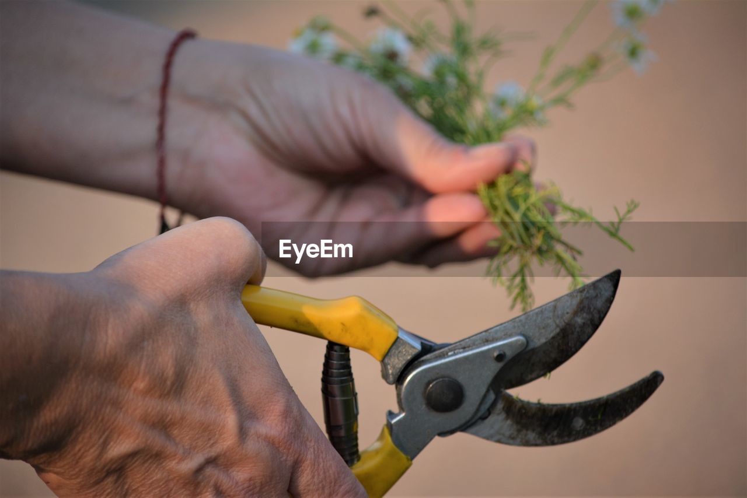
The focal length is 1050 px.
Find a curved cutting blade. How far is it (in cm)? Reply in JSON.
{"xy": [545, 332], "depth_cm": 29.0}
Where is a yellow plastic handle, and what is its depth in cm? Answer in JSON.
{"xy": [323, 318], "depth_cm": 27.9}
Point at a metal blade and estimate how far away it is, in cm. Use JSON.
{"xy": [559, 417], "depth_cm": 29.7}
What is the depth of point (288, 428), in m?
0.266
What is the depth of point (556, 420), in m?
0.297
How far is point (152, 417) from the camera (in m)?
0.254
